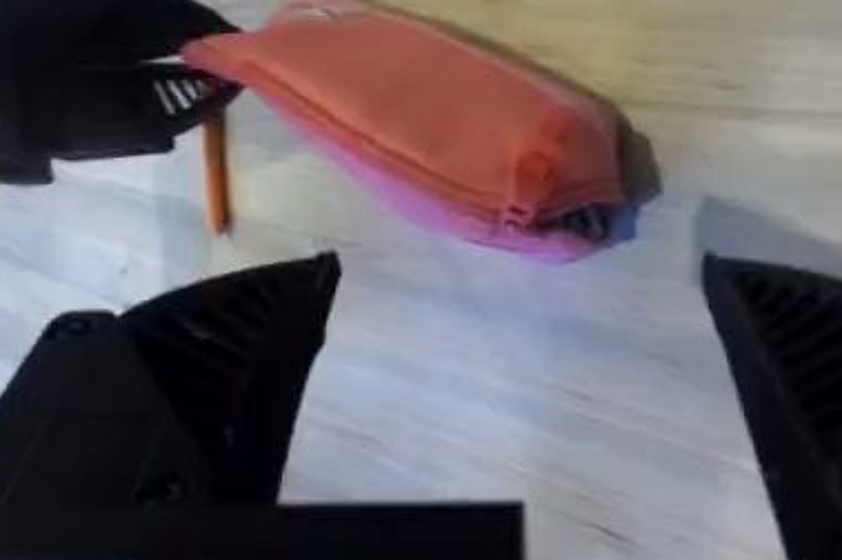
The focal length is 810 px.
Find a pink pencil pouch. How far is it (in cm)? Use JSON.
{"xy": [472, 141], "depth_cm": 32.3}
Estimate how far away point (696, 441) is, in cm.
35.4
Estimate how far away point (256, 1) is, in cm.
49.9
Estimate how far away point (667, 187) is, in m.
0.354
